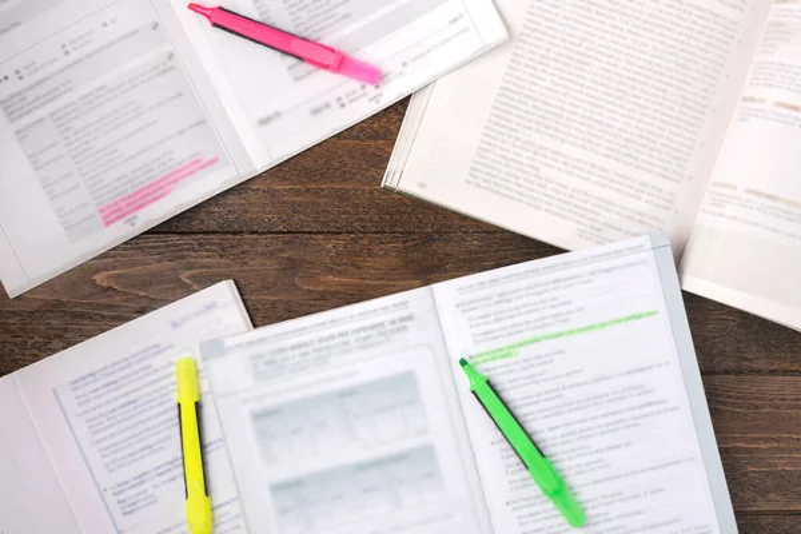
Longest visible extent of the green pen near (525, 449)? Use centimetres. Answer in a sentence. The length of the green pen near (525, 449) is about 13.3 cm.
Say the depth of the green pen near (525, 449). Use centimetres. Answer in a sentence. The camera sees the green pen near (525, 449) at a depth of 70.4 cm.
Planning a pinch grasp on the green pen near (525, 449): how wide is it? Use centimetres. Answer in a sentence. The green pen near (525, 449) is roughly 1.2 cm across.
